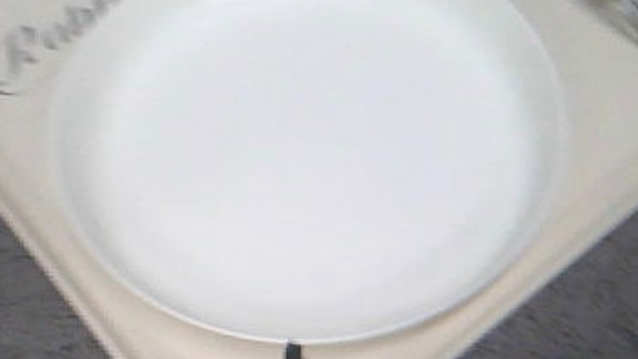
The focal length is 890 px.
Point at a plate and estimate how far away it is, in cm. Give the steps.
Location: (310, 128)
Edges: (53, 135), (565, 135)
Span in the image = 565 − 53 = 512 px
Actual span ≈ 18.3 cm
Depth = focal length × actual span ÷ span in the image = 890 × 18.3 ÷ 512 = 31.8 cm
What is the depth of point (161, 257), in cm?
31.6
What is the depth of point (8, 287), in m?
0.322
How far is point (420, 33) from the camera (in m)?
0.358
